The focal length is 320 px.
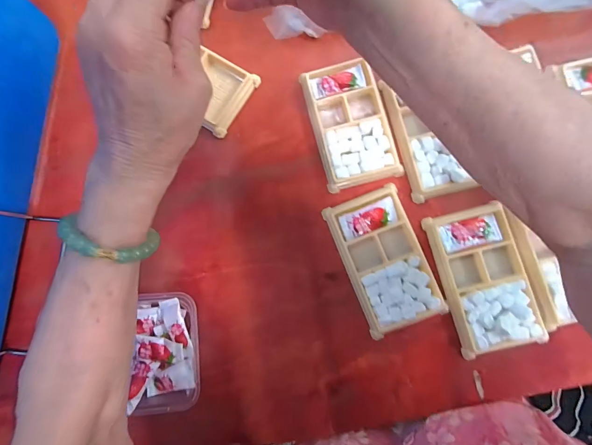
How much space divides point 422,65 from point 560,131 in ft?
0.262

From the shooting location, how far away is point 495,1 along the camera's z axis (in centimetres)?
33.1

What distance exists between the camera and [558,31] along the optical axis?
0.348 metres

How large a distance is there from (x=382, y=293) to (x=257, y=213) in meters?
0.152

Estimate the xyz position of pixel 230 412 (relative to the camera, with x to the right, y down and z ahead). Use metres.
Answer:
(-0.067, 0.193, 0.330)

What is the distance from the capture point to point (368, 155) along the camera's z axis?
33.9 cm

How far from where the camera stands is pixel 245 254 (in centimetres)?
34.5

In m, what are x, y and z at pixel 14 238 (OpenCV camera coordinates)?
(-0.304, 0.017, 0.349)

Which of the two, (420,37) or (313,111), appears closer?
(420,37)

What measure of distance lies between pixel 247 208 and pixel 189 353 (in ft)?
0.509

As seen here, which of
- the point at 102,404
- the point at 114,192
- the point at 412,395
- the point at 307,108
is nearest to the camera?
the point at 114,192

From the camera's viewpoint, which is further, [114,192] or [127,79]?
[114,192]

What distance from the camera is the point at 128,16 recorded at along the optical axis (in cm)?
16.1

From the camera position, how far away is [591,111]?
0.172m

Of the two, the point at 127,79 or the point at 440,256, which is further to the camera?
the point at 440,256

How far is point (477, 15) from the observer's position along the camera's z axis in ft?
1.127

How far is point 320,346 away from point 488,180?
215 millimetres

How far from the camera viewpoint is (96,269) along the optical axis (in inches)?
7.97

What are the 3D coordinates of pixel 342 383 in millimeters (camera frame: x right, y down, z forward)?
(46, 159, 320)

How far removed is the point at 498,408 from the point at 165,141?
1.170 feet

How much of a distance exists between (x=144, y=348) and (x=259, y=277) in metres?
0.131

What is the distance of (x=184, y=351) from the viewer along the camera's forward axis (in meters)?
0.313

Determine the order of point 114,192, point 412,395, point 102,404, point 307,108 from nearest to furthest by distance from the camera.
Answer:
point 114,192
point 102,404
point 412,395
point 307,108
